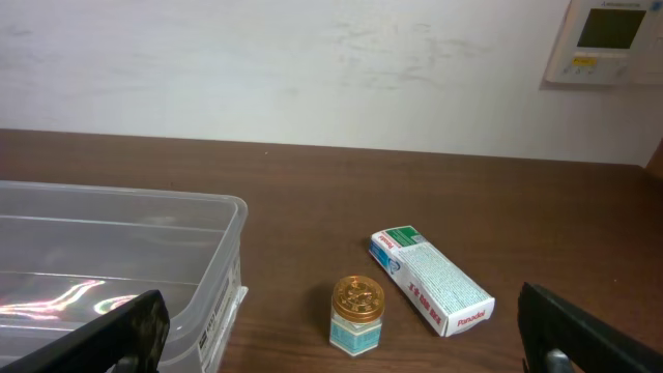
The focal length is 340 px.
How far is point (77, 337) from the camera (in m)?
0.064
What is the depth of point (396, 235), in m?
0.354
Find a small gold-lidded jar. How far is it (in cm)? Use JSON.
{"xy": [357, 296], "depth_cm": 25.1}
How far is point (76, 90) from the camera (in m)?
0.593
